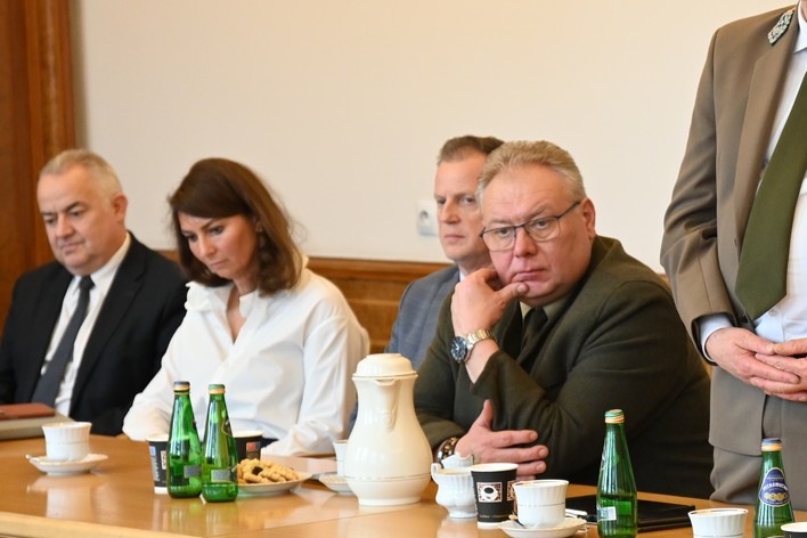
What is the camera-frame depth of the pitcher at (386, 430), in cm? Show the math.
Opposite edges: (398, 354), (382, 507)
Real size across the line of sight ~ 25.9 cm
Apparent size = sqrt((398 - 382)**2 + (507 - 354)**2) = 154 px
Focal length ~ 3970 px
Depth = focal length * real size / apparent size = 3970 * 25.9 / 154 = 667.7 cm
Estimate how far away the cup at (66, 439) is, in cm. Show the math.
Opposite edges: (42, 429), (90, 429)
Real size across the line of sight ~ 8.8 cm
Apparent size = 90 - 42 = 48 px
Depth = focal length * real size / apparent size = 3970 * 8.8 / 48 = 727.8 cm
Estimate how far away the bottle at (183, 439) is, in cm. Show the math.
Opposite edges: (185, 381), (184, 498)
Real size across the line of sight ~ 20.3 cm
Apparent size = sqrt((185 - 184)**2 + (498 - 381)**2) = 117 px
Depth = focal length * real size / apparent size = 3970 * 20.3 / 117 = 688.8 cm
